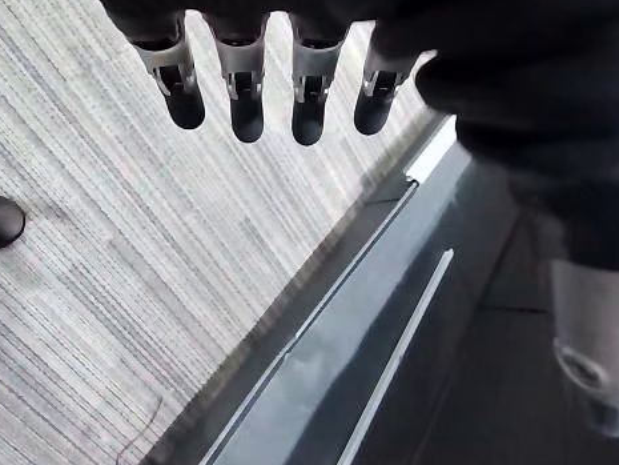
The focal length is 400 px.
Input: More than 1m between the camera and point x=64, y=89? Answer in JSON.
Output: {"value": false}
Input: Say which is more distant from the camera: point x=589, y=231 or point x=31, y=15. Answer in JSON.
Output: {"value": "point x=31, y=15"}
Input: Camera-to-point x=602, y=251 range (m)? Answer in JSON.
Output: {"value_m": 0.071}
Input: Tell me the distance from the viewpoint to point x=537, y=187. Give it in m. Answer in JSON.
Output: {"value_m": 0.071}
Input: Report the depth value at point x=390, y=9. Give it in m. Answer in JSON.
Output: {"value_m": 0.065}
